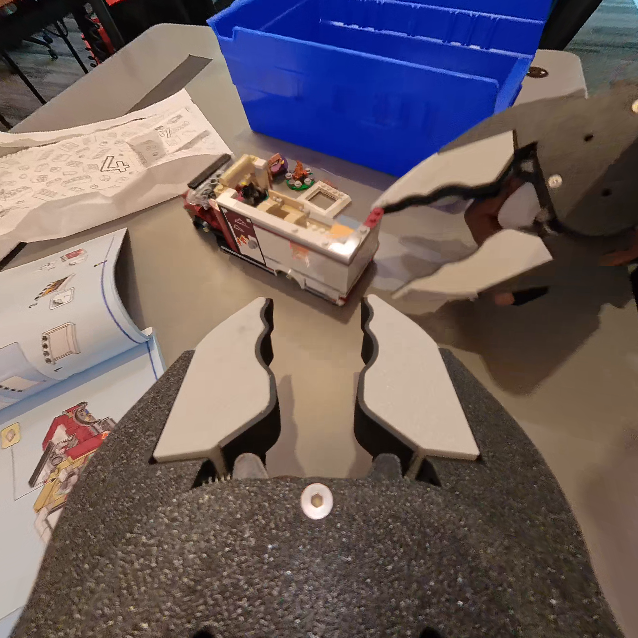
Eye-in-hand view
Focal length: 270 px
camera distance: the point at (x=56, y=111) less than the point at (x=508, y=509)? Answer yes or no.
No
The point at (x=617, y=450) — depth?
17.5 centimeters
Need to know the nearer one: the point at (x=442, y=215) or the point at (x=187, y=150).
The point at (x=442, y=215)
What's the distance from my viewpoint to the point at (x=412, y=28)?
34.1 centimeters
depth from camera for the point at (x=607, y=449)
17.6 centimeters
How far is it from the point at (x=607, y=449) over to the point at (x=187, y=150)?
49.0 centimeters
